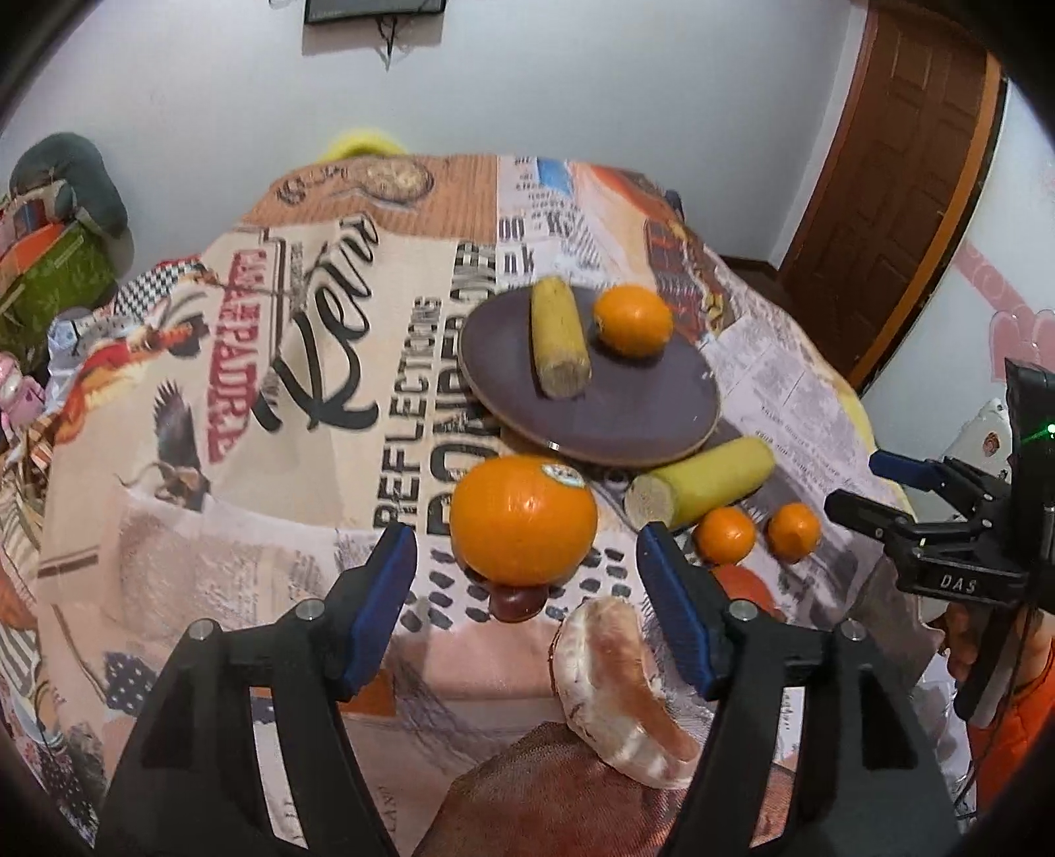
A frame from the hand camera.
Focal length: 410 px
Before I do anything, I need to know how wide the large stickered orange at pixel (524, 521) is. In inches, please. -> 2.5 in
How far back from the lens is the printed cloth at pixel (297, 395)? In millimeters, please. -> 231 mm
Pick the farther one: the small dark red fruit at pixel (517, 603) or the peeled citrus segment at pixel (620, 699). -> the small dark red fruit
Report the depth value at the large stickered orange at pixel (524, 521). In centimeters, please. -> 15.7 cm
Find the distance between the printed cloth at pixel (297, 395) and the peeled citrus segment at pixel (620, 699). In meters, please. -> 0.246 m
